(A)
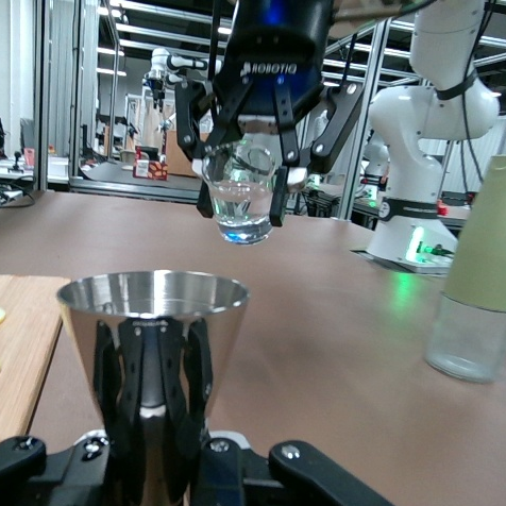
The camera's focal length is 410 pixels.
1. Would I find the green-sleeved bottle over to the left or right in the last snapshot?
right
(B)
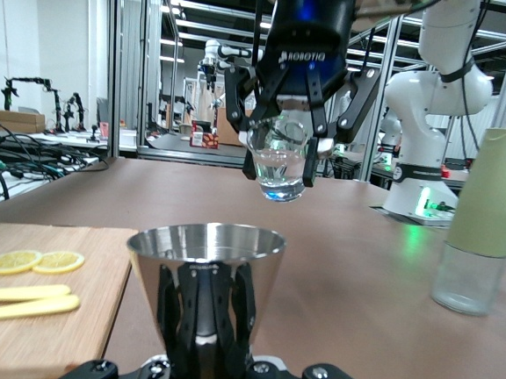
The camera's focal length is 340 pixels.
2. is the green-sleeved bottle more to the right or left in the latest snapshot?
right
